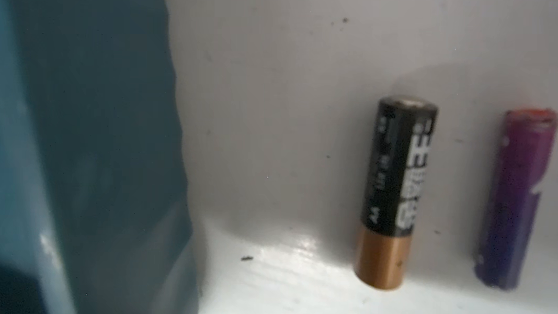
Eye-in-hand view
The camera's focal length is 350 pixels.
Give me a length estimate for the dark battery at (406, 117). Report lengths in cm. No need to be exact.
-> 5 centimeters
